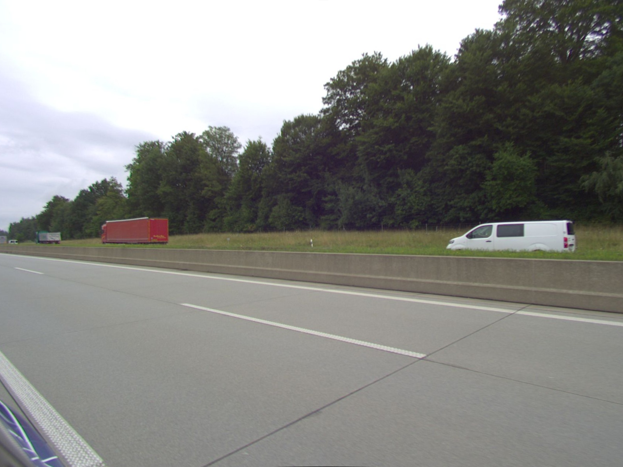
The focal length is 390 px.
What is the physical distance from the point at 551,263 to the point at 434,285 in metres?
2.71

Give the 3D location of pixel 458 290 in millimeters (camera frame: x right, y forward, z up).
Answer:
(3604, 9402, -1362)

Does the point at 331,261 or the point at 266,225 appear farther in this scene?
the point at 266,225

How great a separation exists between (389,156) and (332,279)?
37031mm

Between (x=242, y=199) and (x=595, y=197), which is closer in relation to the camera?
(x=595, y=197)

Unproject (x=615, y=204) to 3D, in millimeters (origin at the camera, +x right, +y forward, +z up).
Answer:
(25391, 31537, 2325)

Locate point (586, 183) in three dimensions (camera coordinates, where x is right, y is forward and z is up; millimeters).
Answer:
(22716, 31245, 3975)

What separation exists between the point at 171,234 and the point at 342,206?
72.0 ft

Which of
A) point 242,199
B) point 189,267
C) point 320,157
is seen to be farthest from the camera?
point 242,199

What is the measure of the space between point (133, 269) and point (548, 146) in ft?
122

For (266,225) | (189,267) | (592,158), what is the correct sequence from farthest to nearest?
(266,225) → (592,158) → (189,267)

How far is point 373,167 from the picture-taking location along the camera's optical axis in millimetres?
52549

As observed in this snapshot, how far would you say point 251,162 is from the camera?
72296 millimetres

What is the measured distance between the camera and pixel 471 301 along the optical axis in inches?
339

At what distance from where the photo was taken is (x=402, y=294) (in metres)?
9.80

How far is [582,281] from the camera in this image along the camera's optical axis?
302 inches

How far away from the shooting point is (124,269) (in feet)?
67.3

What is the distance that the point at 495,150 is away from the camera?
1449 inches

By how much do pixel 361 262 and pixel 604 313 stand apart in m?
6.03

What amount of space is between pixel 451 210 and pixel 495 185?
550 cm

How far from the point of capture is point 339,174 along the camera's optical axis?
59770 mm

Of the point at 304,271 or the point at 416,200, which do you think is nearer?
the point at 304,271

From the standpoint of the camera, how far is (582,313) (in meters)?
7.08
